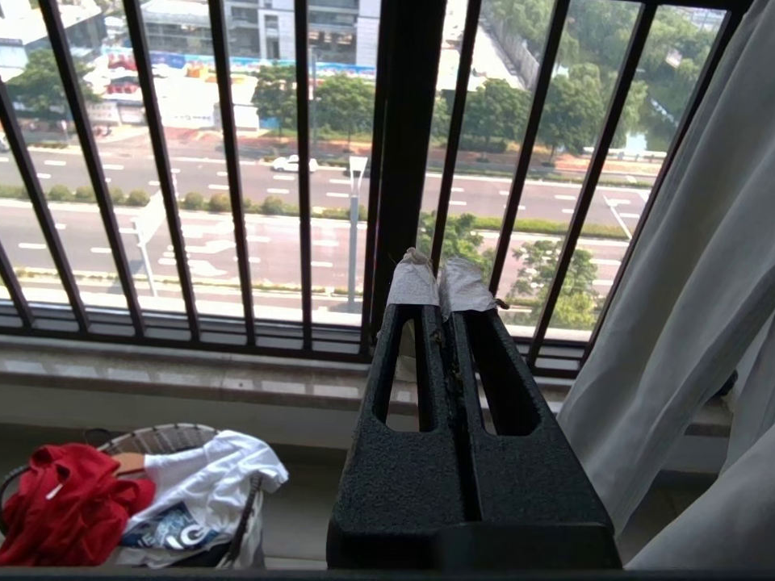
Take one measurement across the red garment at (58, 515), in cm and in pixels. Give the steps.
Actual size ≈ 17.4 cm
Opposite edges: (15, 489), (115, 549)
Apparent size = √((115 - 15)² + (549 - 489)²) = 117 px
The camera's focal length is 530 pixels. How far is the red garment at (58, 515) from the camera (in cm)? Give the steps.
Depth = focal length × actual size / apparent size = 530 × 17.4 / 117 = 78.8 cm
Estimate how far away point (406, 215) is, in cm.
100.5
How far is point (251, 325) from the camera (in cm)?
114.9
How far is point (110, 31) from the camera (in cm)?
80.4
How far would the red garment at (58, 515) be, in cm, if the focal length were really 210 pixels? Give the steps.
Depth = focal length × actual size / apparent size = 210 × 17.4 / 117 = 31.2 cm
